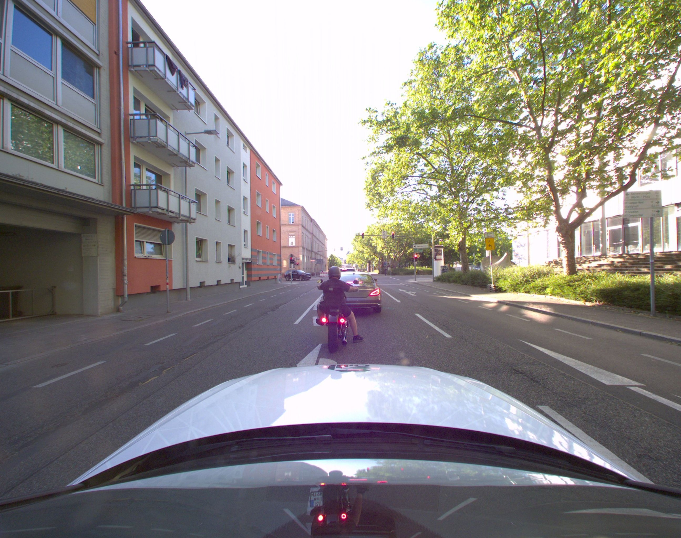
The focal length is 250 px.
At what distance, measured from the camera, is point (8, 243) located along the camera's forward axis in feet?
29.9

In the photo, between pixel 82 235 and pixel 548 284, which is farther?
pixel 548 284

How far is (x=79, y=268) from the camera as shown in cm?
909

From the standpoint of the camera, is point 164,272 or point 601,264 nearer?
point 164,272

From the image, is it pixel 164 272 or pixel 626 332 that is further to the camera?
pixel 164 272

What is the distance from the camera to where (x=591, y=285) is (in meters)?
9.52

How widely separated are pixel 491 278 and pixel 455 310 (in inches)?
335

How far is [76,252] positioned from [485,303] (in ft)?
51.9

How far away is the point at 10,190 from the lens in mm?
6223

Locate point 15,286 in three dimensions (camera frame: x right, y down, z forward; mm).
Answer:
(-11350, 644, 8759)

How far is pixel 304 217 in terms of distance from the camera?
2026 inches

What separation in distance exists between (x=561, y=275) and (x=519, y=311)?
4.11 meters

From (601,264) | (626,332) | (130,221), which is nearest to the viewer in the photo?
(626,332)

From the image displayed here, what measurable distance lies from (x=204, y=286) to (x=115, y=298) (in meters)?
5.83

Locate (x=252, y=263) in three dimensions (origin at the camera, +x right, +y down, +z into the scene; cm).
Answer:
(-817, -39, 2251)

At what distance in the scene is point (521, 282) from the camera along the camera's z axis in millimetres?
13051

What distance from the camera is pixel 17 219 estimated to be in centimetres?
716

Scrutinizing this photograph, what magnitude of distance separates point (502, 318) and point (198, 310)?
36.8ft

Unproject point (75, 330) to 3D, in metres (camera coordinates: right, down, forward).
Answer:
(-7.40, 1.71, 6.99)

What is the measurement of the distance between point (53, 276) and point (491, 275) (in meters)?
20.5

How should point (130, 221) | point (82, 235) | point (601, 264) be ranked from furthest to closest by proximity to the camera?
point (601, 264), point (130, 221), point (82, 235)

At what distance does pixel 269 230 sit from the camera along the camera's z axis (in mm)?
27458

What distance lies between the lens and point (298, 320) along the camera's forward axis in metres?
7.75
